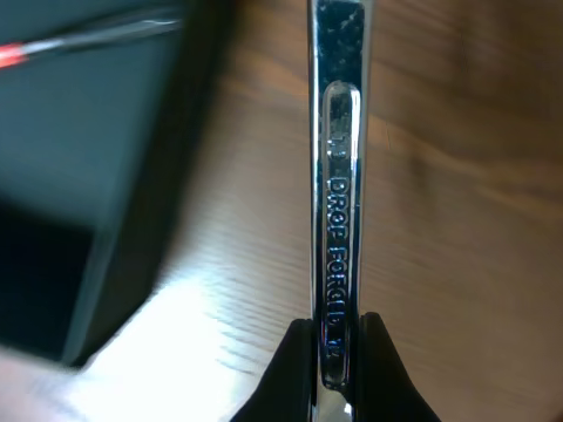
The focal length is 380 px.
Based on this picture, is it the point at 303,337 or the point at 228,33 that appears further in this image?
the point at 228,33

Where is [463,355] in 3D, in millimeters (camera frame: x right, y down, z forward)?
(122, 97, 245)

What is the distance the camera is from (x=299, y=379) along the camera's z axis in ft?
0.23

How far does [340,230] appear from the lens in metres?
0.08

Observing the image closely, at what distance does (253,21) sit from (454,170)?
14.9 cm

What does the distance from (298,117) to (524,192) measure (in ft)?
0.49

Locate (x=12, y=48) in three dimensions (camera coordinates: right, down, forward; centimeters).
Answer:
(-15.4, -9.3, 22.7)

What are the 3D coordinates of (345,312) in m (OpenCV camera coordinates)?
(0.014, 0.022, 0.083)

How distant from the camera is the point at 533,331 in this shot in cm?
24.1

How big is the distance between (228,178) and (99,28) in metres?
0.11

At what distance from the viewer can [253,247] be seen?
0.24 m

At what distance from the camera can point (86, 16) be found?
0.728 ft

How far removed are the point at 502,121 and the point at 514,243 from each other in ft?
0.26

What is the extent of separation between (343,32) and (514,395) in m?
0.28

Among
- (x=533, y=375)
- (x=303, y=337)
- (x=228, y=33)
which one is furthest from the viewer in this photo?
(x=533, y=375)

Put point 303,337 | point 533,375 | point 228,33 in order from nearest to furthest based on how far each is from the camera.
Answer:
point 303,337
point 228,33
point 533,375

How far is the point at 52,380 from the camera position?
10.17 inches

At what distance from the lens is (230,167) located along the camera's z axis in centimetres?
23.3

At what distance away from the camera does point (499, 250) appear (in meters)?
0.23

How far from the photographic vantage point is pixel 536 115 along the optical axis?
0.725 feet

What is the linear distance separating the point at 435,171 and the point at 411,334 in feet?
0.35

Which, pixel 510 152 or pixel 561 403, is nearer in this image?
pixel 510 152
